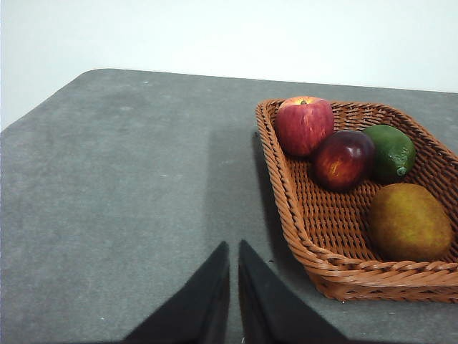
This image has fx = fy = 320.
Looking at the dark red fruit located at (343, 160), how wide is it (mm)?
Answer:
69 millimeters
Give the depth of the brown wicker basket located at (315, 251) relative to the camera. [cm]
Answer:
20.2 centimeters
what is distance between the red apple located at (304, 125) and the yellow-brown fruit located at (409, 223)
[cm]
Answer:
15.7 centimeters
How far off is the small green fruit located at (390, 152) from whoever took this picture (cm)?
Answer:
34.3 centimeters
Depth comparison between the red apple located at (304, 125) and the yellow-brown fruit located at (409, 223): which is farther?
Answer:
the red apple
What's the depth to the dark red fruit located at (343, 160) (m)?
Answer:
0.321 meters
